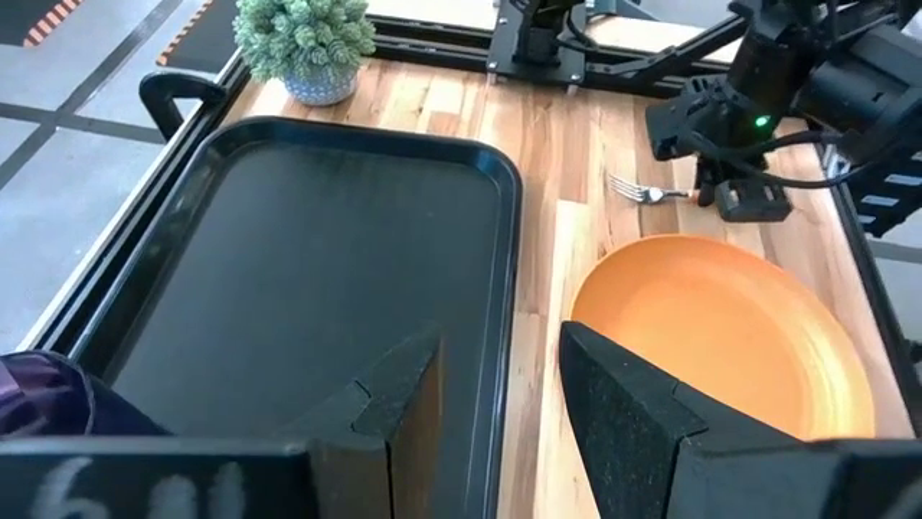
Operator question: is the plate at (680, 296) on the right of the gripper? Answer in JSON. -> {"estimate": true}
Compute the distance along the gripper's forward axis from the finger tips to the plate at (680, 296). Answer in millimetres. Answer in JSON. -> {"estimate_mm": 328}
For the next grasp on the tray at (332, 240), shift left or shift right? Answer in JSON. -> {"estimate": "left"}
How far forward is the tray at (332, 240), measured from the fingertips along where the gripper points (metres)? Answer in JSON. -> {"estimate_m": 0.363}
